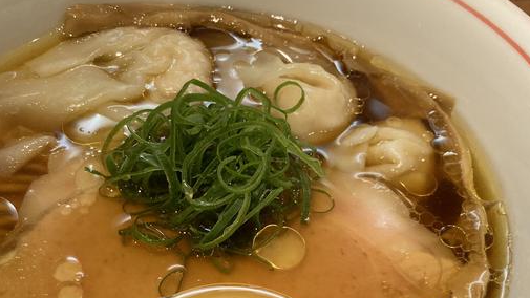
How much is the width of the green onion garnish located at (211,168), in inches?
2.3 in.

what depth is the green onion garnish located at (211,168) at
(Unit: inches)
10.3 in.

